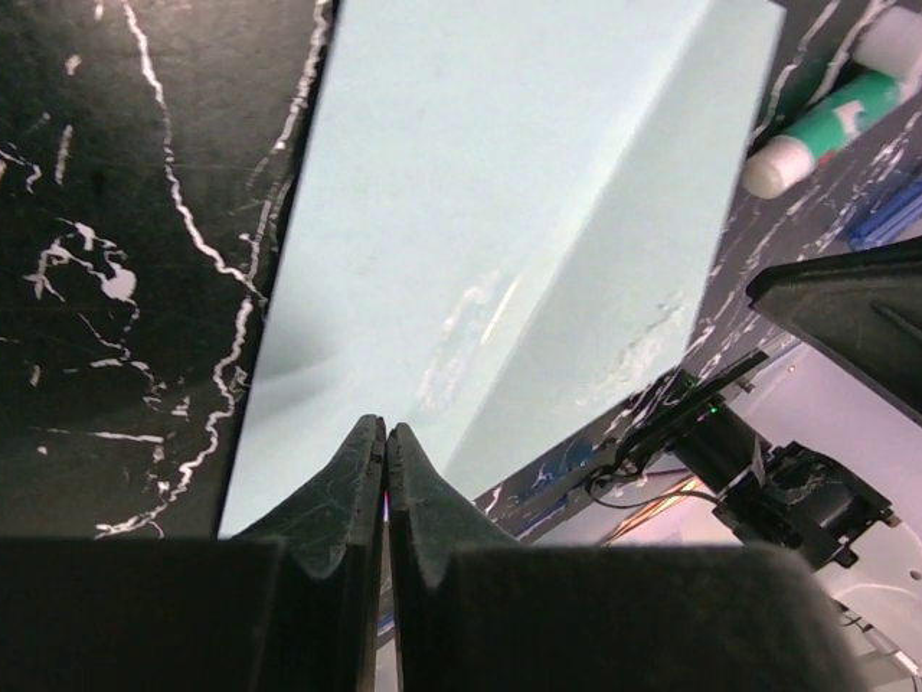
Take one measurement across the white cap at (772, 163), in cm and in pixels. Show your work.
Real span ~ 1.7 cm
Edges: (761, 150), (790, 185)
Apparent span = sqrt((790 - 761)**2 + (185 - 150)**2) = 45 px
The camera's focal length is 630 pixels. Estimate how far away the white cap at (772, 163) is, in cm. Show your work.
Depth = focal length * real span / apparent span = 630 * 1.7 / 45 = 23.8 cm
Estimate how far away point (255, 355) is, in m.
0.147
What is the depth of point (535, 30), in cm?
12.7
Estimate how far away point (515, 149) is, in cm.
14.9
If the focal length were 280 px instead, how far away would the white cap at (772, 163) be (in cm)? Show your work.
Depth = focal length * real span / apparent span = 280 * 1.7 / 45 = 10.6 cm
